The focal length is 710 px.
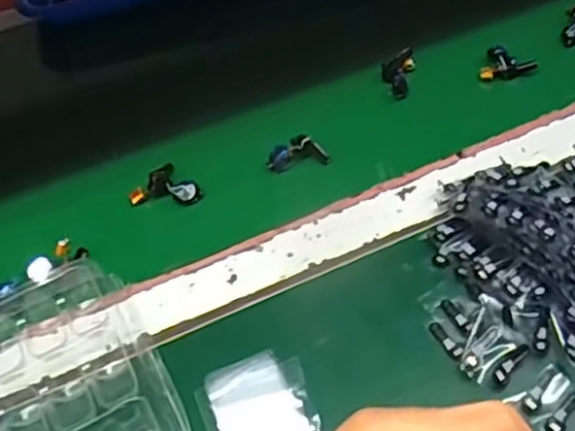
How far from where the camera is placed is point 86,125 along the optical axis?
2.182 ft

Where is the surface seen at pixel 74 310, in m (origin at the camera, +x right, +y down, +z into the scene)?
(-0.127, 0.056, 0.445)

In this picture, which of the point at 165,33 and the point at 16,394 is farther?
the point at 165,33

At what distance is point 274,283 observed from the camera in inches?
17.46

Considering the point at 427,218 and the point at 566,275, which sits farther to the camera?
the point at 427,218

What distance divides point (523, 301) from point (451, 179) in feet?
0.35

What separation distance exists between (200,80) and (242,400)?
1.210ft

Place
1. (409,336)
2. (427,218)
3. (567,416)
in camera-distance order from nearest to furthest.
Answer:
(567,416)
(409,336)
(427,218)

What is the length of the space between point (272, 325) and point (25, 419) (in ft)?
0.46

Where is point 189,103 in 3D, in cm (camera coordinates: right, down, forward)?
(-9.1, -10.7, 68.2)

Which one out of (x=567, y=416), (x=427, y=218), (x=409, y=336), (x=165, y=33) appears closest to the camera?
(x=567, y=416)

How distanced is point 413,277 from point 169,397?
6.14 inches

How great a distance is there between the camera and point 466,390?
0.38 metres

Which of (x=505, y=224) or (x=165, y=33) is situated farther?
(x=165, y=33)

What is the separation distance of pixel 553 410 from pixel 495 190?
0.13 m

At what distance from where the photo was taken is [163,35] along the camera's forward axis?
65.7 centimetres

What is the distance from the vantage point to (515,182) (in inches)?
17.05

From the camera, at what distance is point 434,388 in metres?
0.38

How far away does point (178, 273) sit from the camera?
0.46 meters

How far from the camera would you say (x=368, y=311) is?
0.42 meters

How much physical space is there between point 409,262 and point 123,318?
0.576ft

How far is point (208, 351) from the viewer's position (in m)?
0.42

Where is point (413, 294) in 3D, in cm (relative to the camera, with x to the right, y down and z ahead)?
(7.6, 4.7, 42.4)
